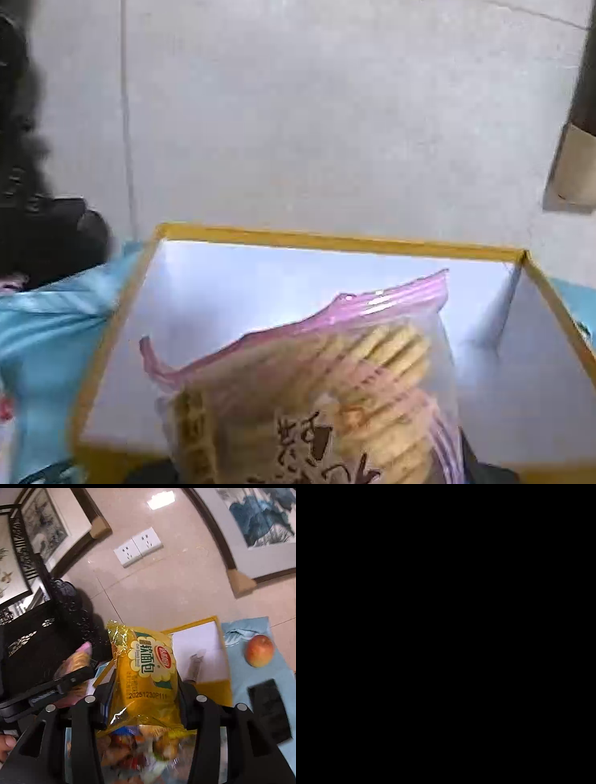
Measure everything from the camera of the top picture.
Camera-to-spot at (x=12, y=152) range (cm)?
38.8 cm
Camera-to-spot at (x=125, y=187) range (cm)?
50.4 cm
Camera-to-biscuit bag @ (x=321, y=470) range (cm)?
8.5 cm
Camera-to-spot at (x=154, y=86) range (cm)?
45.4 cm
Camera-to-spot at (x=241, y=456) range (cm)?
9.1 cm
